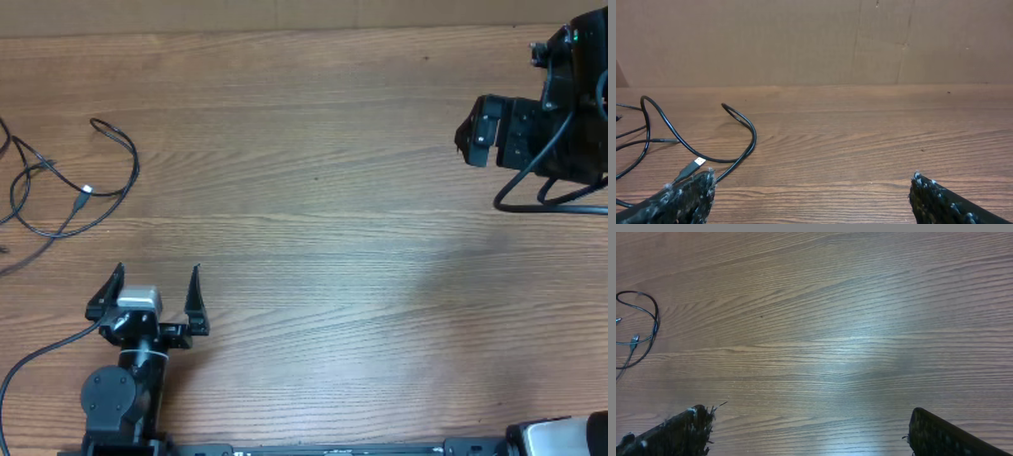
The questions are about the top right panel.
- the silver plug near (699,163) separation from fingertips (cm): 30
